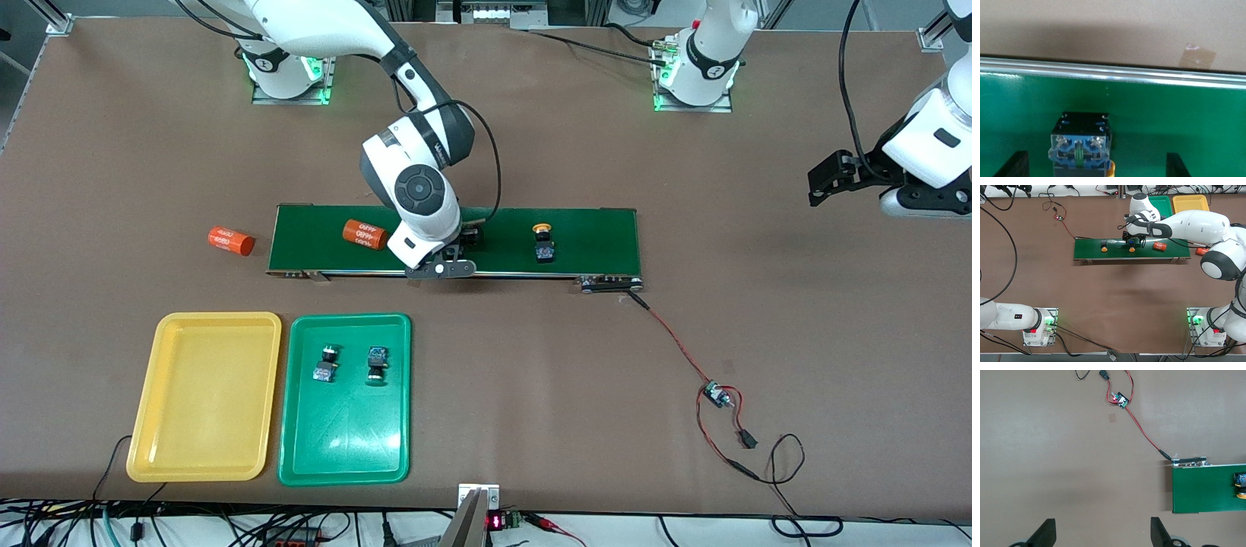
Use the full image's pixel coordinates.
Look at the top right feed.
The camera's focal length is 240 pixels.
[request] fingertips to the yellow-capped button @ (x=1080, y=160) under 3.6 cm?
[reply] yep
